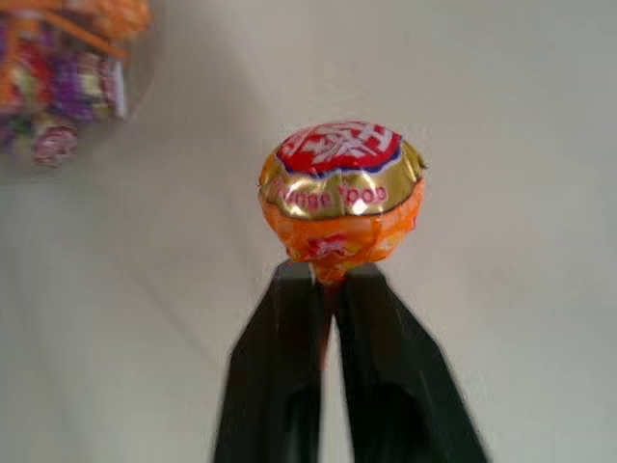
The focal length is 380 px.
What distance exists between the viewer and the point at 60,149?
17.4 cm

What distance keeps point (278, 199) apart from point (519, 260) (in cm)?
11.3

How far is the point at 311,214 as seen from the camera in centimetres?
7.4

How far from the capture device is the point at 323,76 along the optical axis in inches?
6.73

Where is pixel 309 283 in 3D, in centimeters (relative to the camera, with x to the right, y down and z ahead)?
(0.2, 1.1, 7.9)

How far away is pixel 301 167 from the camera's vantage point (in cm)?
7.6

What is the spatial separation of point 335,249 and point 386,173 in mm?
18

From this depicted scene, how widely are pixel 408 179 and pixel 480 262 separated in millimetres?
86

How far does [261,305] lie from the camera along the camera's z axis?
0.247 ft

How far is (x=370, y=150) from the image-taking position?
76 mm

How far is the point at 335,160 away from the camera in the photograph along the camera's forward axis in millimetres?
75

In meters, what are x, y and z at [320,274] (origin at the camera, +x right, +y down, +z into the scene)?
(0.004, 0.010, 0.083)

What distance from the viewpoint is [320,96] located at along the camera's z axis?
0.556 feet

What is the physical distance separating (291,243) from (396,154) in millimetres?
28

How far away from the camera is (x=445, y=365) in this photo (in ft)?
0.21

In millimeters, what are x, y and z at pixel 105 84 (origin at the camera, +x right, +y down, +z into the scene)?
(-82, -61, 160)

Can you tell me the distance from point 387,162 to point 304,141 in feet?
0.06

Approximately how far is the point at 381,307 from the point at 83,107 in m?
0.16
